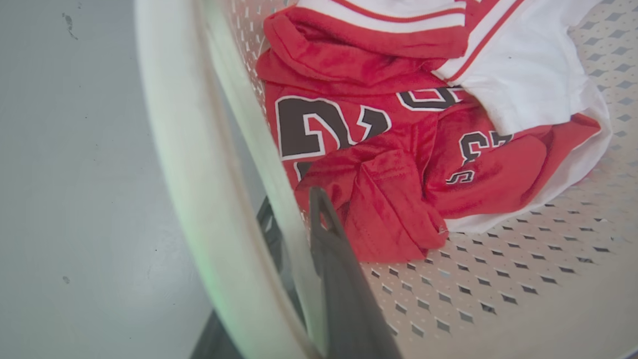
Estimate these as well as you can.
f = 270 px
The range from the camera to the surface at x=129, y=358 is 17.8 inches.
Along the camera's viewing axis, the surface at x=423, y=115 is 8.5 inches out.
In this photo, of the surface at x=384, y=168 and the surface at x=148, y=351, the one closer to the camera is the surface at x=384, y=168.
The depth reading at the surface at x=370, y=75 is 8.0 inches.
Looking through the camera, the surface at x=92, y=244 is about 16.7 inches away.
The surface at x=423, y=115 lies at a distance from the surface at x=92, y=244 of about 20.9 inches.
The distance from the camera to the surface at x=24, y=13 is 14.0 inches.
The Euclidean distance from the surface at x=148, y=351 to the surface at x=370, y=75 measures 22.3 inches.
